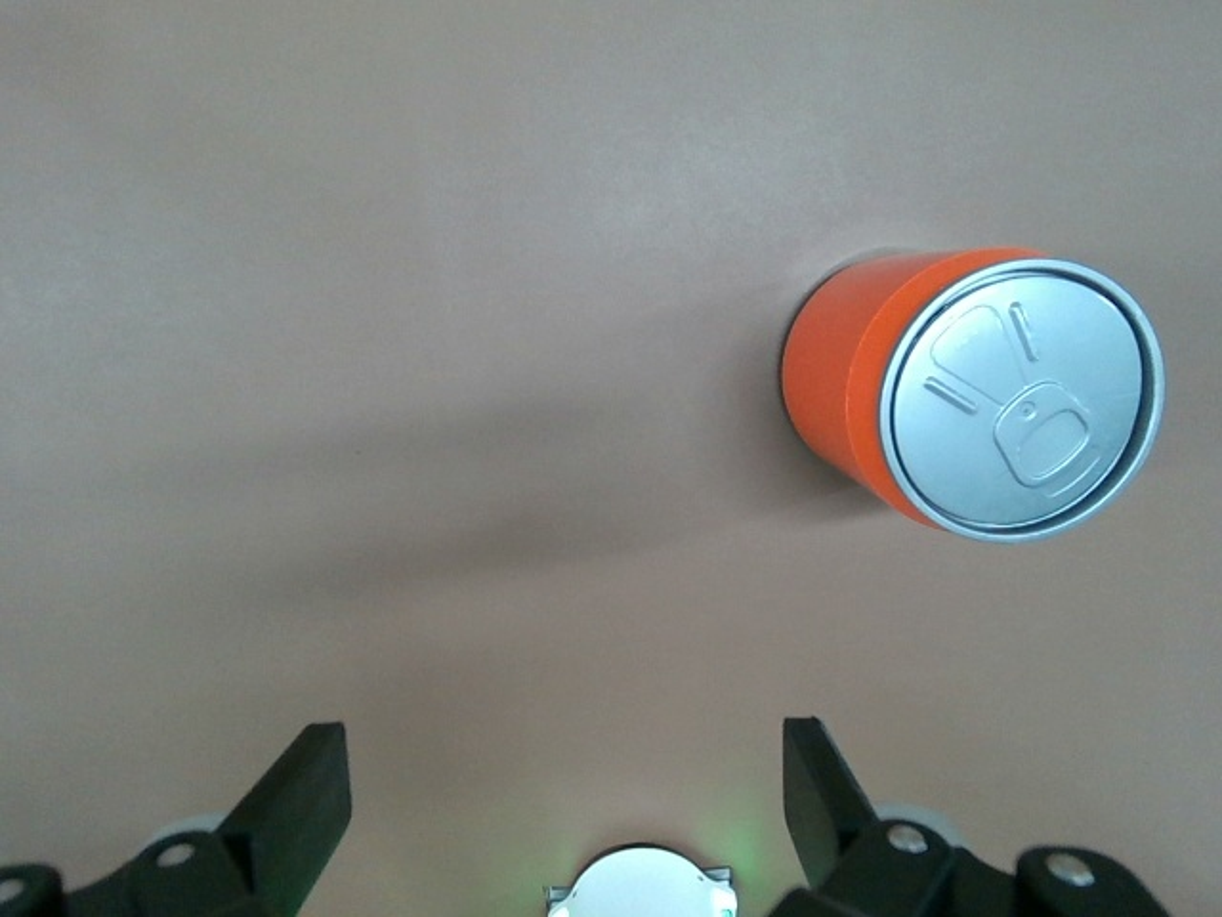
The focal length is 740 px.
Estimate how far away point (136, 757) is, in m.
0.688
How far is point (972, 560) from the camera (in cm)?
65.6
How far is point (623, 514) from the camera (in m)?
0.640
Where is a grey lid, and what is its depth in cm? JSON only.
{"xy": [1020, 409], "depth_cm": 42.5}
